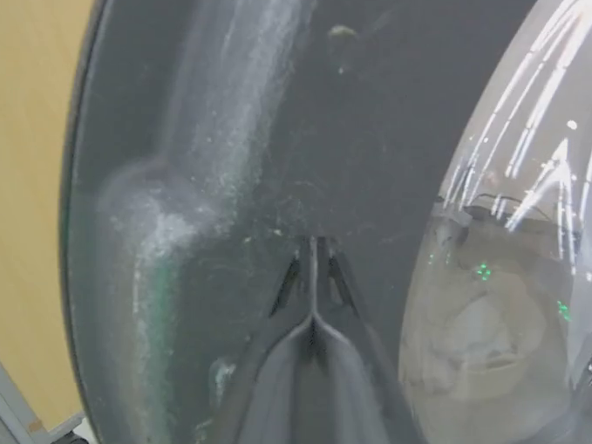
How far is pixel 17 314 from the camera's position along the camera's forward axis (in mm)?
479

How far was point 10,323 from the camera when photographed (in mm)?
479

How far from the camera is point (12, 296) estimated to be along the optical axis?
469 millimetres

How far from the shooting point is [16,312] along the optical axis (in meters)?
0.477

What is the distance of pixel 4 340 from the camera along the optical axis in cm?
48.3

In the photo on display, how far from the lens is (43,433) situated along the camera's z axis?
1.861 feet
